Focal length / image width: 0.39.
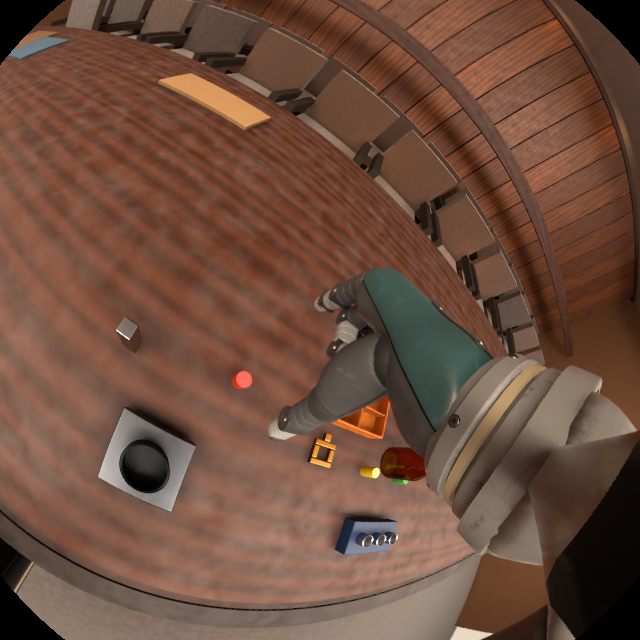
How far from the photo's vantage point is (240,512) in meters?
0.254

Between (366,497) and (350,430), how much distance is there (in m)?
0.147

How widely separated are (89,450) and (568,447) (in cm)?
37.2

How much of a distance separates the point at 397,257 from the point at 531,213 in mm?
1817

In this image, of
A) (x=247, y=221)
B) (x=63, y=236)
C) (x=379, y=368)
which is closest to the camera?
(x=379, y=368)

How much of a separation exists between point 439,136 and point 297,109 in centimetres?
148.7

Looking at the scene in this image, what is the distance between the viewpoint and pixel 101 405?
20.1 centimetres

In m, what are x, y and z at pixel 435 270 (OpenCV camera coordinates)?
(0.451, -0.193, 0.879)

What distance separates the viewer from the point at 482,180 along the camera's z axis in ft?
5.998

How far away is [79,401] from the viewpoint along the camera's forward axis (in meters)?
0.183

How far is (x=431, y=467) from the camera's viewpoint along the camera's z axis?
0.198ft

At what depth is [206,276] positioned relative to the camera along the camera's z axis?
342 millimetres

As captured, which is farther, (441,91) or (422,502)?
(441,91)

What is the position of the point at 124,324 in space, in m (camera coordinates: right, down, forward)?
(-0.198, 0.005, 0.196)

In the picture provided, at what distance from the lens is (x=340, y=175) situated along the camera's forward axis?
68.8cm

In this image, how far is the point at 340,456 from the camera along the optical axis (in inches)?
14.89

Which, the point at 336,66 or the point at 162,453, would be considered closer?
the point at 162,453

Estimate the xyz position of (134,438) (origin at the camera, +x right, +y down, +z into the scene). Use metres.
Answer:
(-0.203, 0.129, 0.194)

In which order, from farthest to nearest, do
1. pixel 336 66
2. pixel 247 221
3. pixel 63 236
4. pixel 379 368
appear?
1. pixel 336 66
2. pixel 247 221
3. pixel 63 236
4. pixel 379 368

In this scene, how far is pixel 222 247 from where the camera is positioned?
14.66 inches

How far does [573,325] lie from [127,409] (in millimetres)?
5272

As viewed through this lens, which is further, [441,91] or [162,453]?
[441,91]

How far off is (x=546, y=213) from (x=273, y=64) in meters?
2.946
